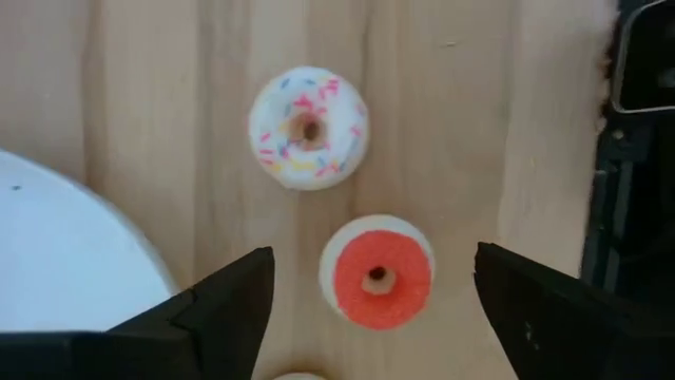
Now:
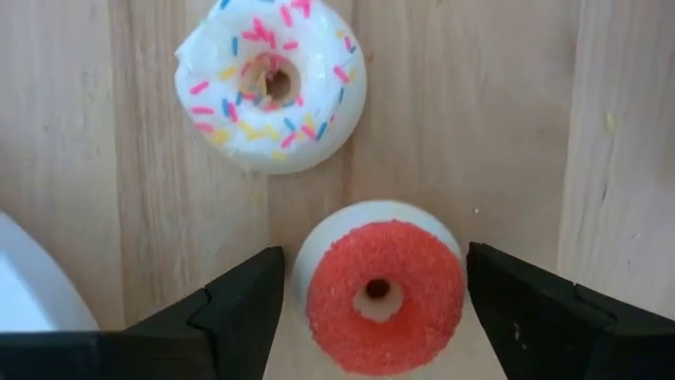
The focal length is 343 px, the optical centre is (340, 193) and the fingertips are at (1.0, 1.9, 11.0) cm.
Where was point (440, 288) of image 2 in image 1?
[418, 273]
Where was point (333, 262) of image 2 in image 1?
[348, 256]
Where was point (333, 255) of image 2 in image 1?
[348, 252]
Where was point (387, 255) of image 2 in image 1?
[384, 252]
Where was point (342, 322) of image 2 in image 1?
[355, 295]
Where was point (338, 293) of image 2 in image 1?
[352, 276]
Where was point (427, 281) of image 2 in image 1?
[410, 269]
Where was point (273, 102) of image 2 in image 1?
[309, 144]
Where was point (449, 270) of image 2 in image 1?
[424, 262]
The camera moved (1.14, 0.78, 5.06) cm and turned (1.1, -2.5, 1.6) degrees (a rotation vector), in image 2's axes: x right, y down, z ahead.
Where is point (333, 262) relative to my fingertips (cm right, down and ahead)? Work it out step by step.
In image 1: (348, 256)
Lens distortion: small
Without the rotation = (348, 256) rotated by (-1.1, 2.5, -1.6) degrees = (365, 263)
Disparity in x = 365 − 333 = 32 px
Pixels from centre = 365 − 340 = 25 px
Depth = (focal length × move right − pixels from centre × move ahead) / disparity = (343 × 1.14 − 25 × 5.06) / 32 = (391.02 − 126.5) / 32 = 264.52 / 32 = 8.3 cm
Right of the camera = (x − centre x) × depth / focal length = (333 − 340) × 8.3 / 343 = -0.2 cm
Down from the camera = (y − centre y) × depth / focal length = (262 − 193) × 8.3 / 343 = 1.7 cm
Offset = (right, down, depth) − fingertips = (-0.2, 1.7, 8.3) − (1.0, 1.9, 11.0) = (-1.2, -0.2, -2.7) cm
Is that point where the fingertips would close? maybe
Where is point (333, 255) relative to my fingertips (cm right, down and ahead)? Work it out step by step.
In image 1: (348, 252)
Lens distortion: small
Without the rotation = (348, 252) rotated by (-1.1, 2.5, -1.6) degrees = (365, 258)
Disparity in x = 365 − 333 = 32 px
Pixels from centre = 365 − 340 = 25 px
Depth = (focal length × move right − pixels from centre × move ahead) / disparity = (343 × 1.14 − 25 × 5.06) / 32 = (391.02 − 126.5) / 32 = 264.52 / 32 = 8.3 cm
Right of the camera = (x − centre x) × depth / focal length = (333 − 340) × 8.3 / 343 = -0.2 cm
Down from the camera = (y − centre y) × depth / focal length = (255 − 193) × 8.3 / 343 = 1.5 cm
Offset = (right, down, depth) − fingertips = (-0.2, 1.5, 8.3) − (1.0, 1.9, 11.0) = (-1.2, -0.4, -2.7) cm
Is that point where the fingertips would close? maybe
